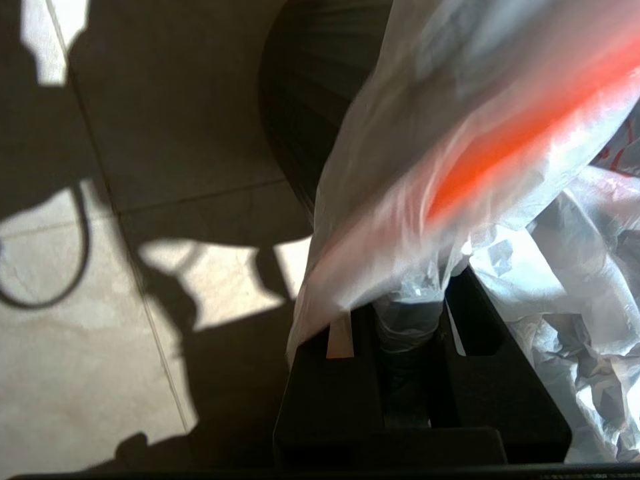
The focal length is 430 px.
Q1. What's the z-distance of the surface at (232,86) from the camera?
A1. around 37.7 centimetres

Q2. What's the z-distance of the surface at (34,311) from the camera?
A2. around 39.0 centimetres

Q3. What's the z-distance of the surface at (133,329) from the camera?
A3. around 43.3 centimetres

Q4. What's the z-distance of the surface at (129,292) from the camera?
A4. around 41.7 centimetres

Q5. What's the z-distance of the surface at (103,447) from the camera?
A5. around 47.2 centimetres

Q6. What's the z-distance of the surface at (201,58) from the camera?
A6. around 35.9 centimetres

